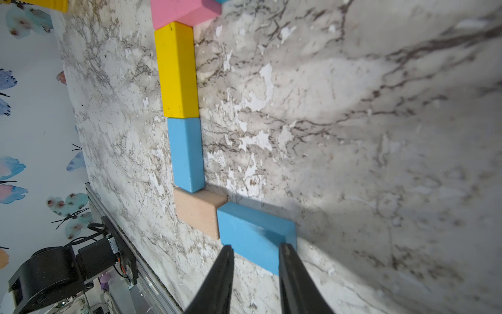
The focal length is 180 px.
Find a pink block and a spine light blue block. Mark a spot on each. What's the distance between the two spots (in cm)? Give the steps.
Pink block: pixel (190, 12), depth ≈ 10.7 cm
Spine light blue block: pixel (255, 231), depth ≈ 11.0 cm
Offset across the image ≈ 13.1 cm
Depth offset = 11.0 - 10.7 = 0.3 cm
Total distance = √(offset across the image² + depth offset²) = √(13.1² + 0.3²) = 13.1 cm
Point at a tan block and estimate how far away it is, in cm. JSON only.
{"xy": [197, 205], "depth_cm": 14.5}
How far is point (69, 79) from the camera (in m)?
0.437
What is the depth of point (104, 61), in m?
0.257
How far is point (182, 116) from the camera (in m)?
0.133
